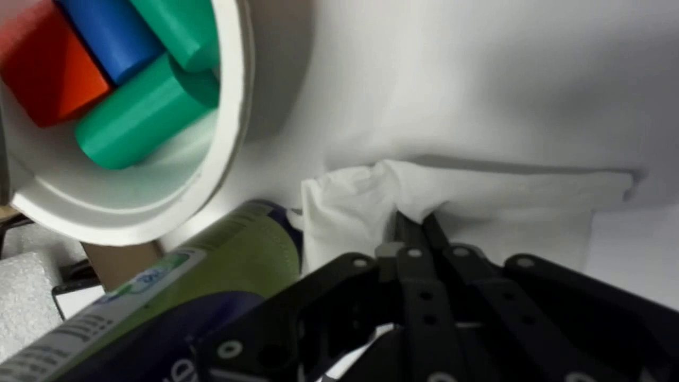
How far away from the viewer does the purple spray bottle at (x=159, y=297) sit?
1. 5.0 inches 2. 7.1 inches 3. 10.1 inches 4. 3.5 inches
1
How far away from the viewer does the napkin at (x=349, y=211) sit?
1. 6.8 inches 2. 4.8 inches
1
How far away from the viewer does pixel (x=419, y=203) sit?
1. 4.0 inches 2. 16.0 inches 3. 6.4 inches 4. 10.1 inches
3
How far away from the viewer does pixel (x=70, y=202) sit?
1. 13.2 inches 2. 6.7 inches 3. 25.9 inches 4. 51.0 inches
2
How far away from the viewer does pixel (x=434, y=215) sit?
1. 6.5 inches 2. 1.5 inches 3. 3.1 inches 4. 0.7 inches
1
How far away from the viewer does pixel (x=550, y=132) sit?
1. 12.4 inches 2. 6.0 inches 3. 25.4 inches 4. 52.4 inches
2
